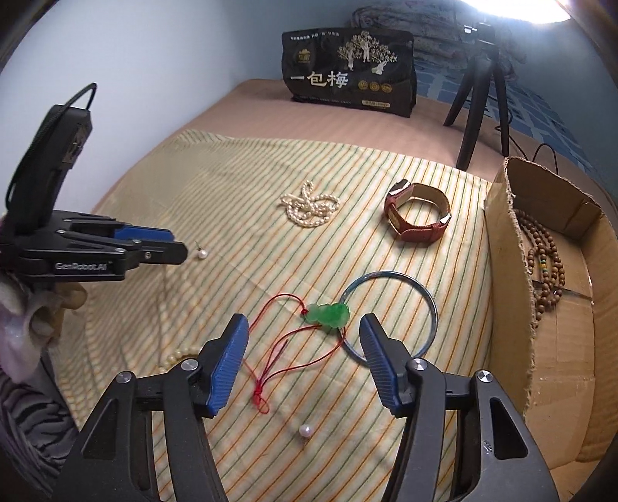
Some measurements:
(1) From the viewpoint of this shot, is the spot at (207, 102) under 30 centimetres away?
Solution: No.
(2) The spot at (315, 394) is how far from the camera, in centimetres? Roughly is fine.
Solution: 13 centimetres.
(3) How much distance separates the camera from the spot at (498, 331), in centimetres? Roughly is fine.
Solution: 11 centimetres.
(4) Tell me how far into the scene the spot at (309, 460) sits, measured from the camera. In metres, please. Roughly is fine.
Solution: 0.10 metres.
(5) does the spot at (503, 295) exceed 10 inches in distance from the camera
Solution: No.
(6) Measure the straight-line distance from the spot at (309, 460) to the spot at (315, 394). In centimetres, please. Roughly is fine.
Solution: 4 centimetres.
